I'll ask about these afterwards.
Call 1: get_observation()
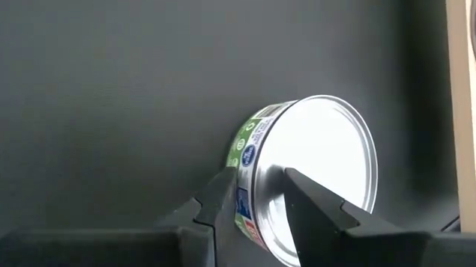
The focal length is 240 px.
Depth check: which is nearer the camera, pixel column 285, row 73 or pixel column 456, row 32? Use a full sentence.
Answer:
Depth-wise, of pixel column 285, row 73 and pixel column 456, row 32, the nearer is pixel column 285, row 73.
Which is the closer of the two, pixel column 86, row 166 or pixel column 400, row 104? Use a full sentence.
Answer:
Between pixel column 86, row 166 and pixel column 400, row 104, the one more in the foreground is pixel column 86, row 166.
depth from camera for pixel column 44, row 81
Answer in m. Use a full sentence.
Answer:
The range from the camera to pixel column 44, row 81 is 0.093 metres.
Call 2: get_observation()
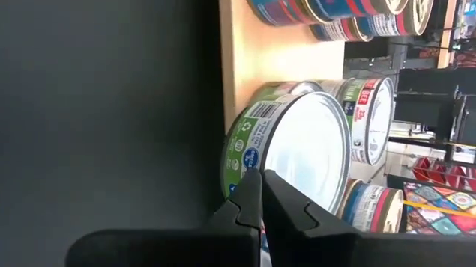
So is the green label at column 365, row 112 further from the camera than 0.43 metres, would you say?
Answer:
No.
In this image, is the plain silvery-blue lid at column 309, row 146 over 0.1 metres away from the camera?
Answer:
Yes.
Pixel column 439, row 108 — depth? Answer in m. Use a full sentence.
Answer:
Pixel column 439, row 108 lies at roughly 2.336 metres from the camera.
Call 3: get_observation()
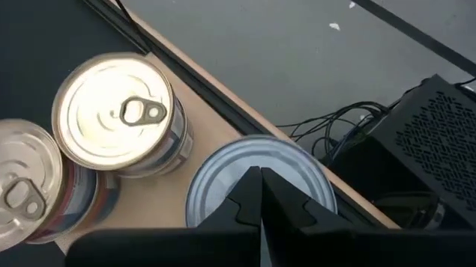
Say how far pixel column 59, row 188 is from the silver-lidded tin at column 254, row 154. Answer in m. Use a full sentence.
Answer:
The distance separating pixel column 59, row 188 and the silver-lidded tin at column 254, row 154 is roughly 0.127 metres.
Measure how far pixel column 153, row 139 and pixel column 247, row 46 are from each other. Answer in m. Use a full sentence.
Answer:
The estimated distance from pixel column 247, row 46 to pixel column 153, row 139 is 1.021 metres.
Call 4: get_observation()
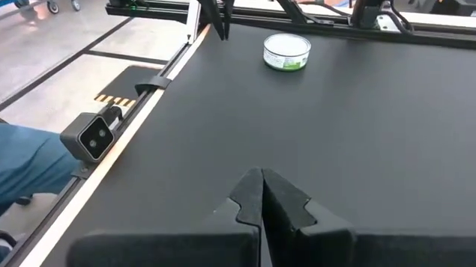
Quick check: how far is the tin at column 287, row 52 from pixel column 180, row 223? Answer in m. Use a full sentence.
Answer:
Between the tin at column 287, row 52 and pixel column 180, row 223, the distance is 0.335 metres.
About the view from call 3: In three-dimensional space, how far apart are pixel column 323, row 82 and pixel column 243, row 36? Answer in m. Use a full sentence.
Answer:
The straight-line distance between pixel column 323, row 82 and pixel column 243, row 36 is 0.410 metres.
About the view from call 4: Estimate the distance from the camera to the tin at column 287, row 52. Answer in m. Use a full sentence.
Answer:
From the look of it, the tin at column 287, row 52 is 0.436 metres from the camera.
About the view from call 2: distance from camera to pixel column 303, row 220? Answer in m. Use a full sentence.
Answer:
The range from the camera to pixel column 303, row 220 is 0.063 metres.
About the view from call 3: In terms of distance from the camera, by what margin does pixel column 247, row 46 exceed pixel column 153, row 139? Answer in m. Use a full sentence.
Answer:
Along the viewing axis, pixel column 247, row 46 lies beyond pixel column 153, row 139 by 0.936 metres.
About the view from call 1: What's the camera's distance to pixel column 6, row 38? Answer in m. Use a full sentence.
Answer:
Pixel column 6, row 38 lies at roughly 0.088 metres from the camera.
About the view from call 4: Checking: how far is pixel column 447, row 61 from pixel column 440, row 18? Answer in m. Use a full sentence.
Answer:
Measured in 3D, the distance from pixel column 447, row 61 to pixel column 440, row 18 is 0.192 metres.
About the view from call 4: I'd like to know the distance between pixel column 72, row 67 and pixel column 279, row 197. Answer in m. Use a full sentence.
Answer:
In the real scene, pixel column 72, row 67 and pixel column 279, row 197 are separated by 2.557 metres, point to point.
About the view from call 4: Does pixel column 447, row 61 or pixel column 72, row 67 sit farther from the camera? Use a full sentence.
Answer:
Between pixel column 447, row 61 and pixel column 72, row 67, the object deeper in the scene is pixel column 72, row 67.
